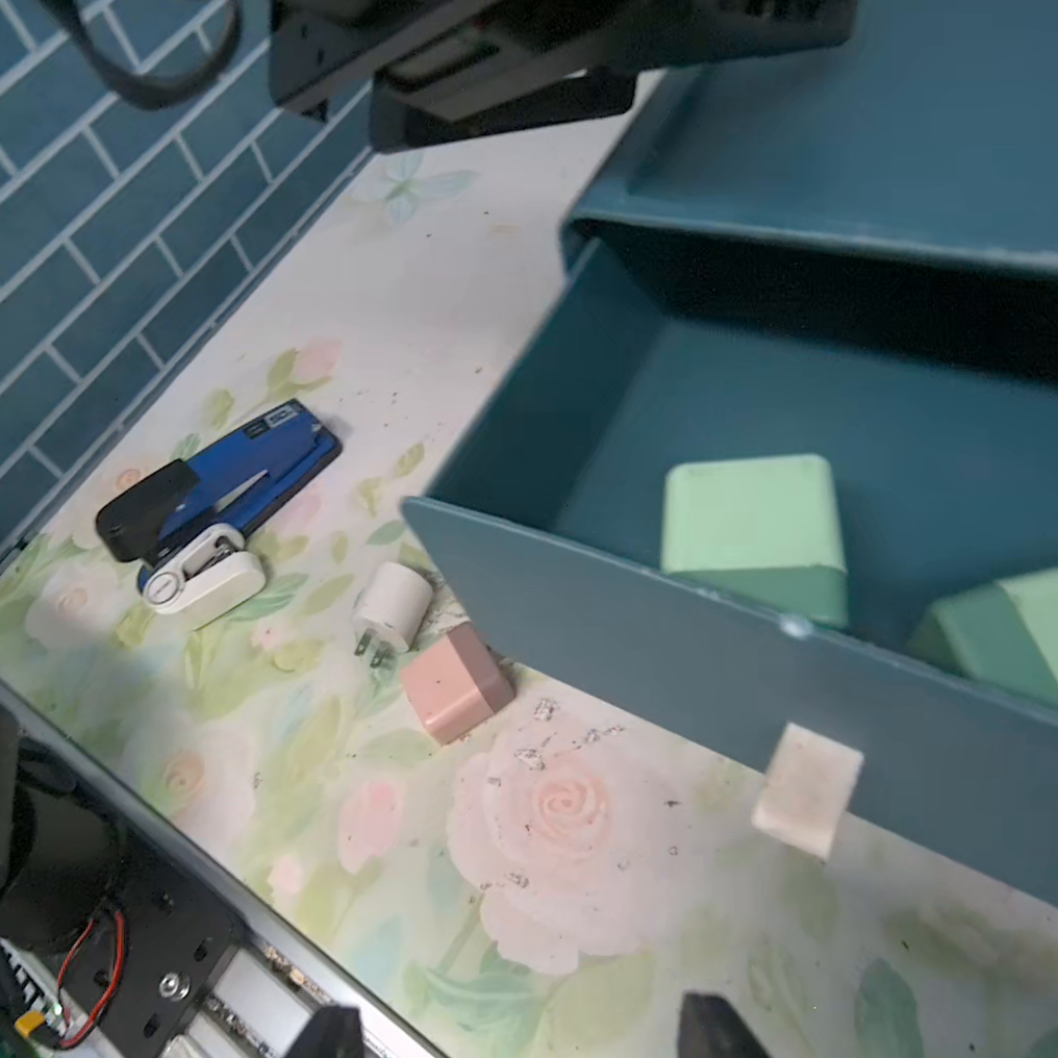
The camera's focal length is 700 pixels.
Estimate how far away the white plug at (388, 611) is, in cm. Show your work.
True size ≈ 5.8 cm
Endpoints: (366, 657), (411, 567)
Apparent size = √((411 − 366)² + (657 − 567)²) = 101 px
Distance = focal length × true size / apparent size = 700 × 5.8 / 101 = 40.2 cm
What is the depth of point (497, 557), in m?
0.15
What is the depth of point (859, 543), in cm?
17.5
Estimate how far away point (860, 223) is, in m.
0.14
